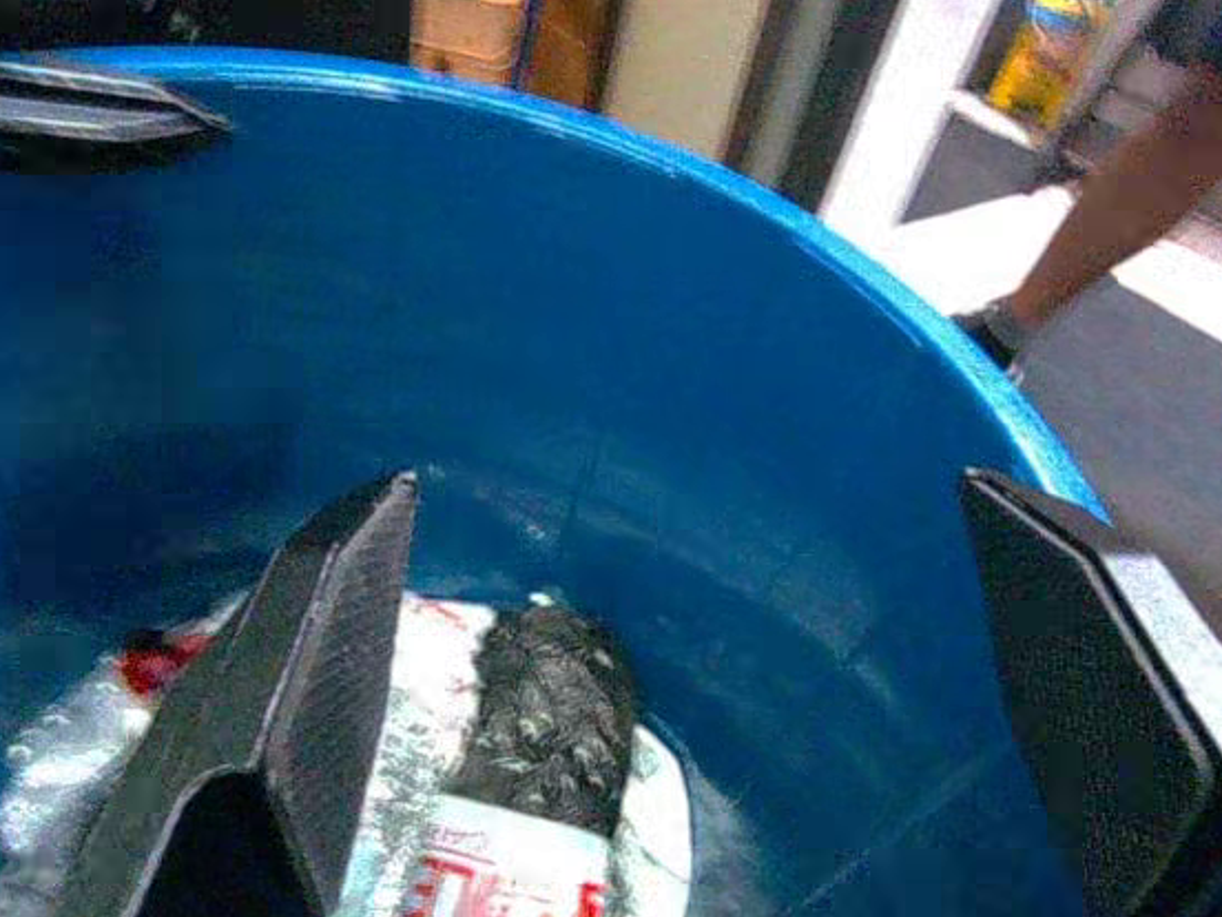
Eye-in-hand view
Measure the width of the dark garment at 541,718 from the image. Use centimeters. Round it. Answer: 6
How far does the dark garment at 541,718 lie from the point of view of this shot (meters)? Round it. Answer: 0.31
